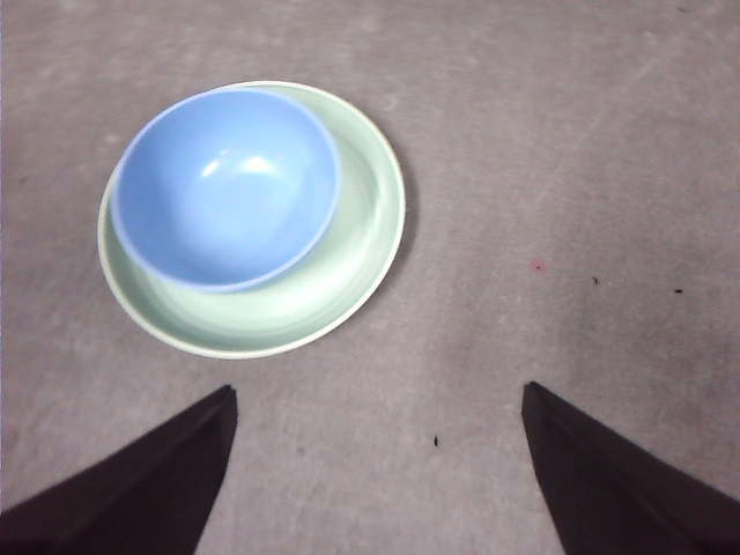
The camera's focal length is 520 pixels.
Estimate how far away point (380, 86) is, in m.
0.406
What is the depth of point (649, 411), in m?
0.319
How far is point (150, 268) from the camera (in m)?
0.300
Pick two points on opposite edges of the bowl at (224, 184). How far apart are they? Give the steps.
Real size ≈ 13.6 cm
Edge pixels: (113, 190), (339, 190)
Size in the image = 339 - 113 = 226 px
